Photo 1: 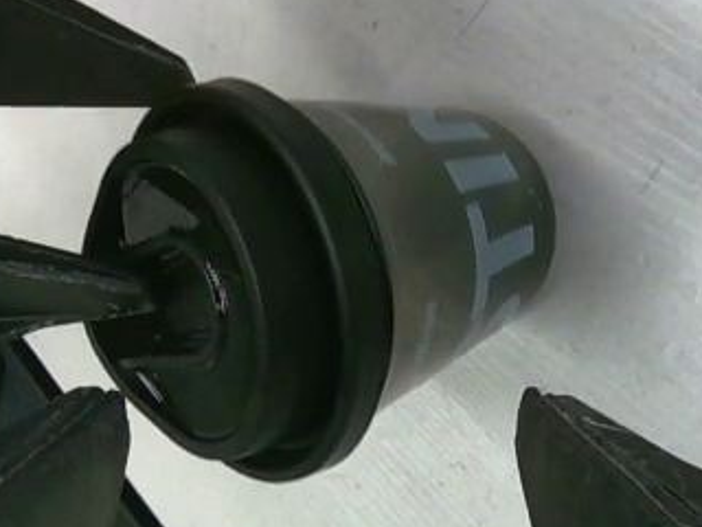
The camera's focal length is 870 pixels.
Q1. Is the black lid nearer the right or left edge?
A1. left

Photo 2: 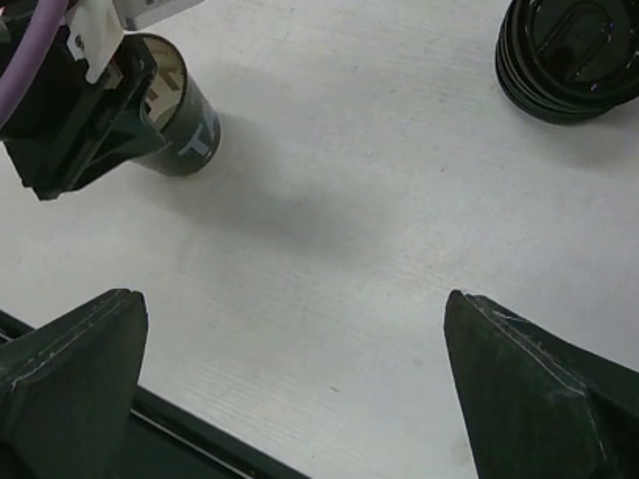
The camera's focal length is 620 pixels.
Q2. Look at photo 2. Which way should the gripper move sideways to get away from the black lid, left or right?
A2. left

